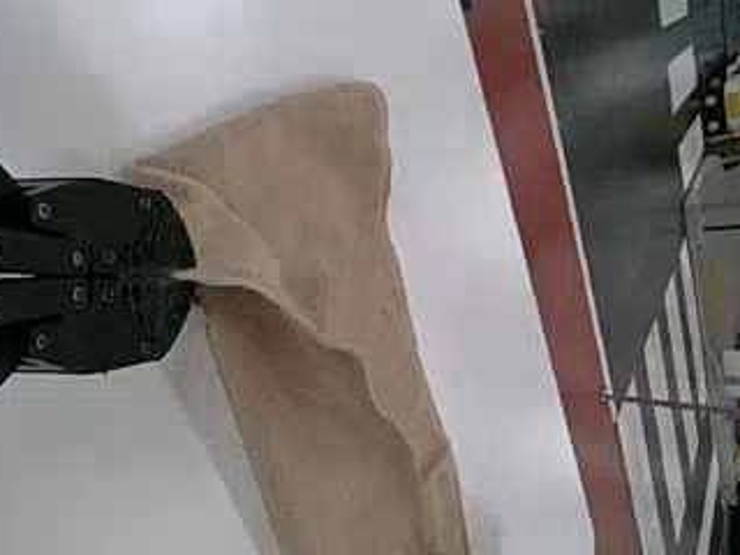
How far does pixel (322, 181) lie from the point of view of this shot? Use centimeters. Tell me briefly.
Pixel (322, 181) sits 36.9 cm from the camera.
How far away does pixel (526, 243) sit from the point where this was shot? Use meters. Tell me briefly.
Along the camera's viewing axis, pixel (526, 243) is 2.543 m out.
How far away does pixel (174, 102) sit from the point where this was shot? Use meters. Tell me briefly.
The depth of pixel (174, 102) is 0.307 m.
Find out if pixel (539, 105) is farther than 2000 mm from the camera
yes
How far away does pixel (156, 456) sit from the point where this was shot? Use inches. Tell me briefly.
Pixel (156, 456) is at a depth of 11.5 in.
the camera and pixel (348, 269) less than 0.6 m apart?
yes
